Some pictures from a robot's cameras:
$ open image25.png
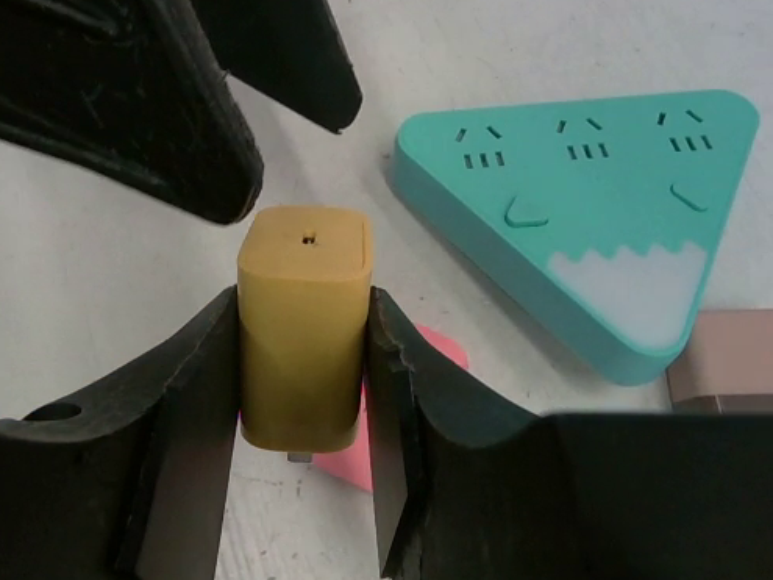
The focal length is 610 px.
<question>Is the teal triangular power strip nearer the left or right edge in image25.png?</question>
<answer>right</answer>
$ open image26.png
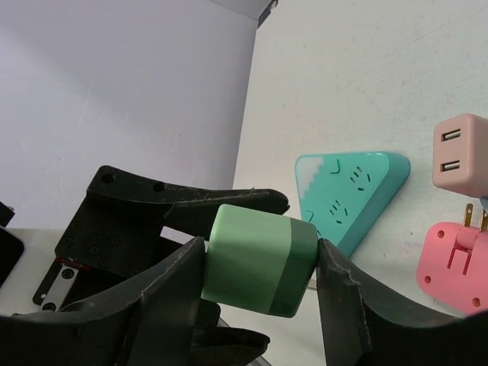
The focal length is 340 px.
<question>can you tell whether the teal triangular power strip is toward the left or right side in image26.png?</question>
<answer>right</answer>
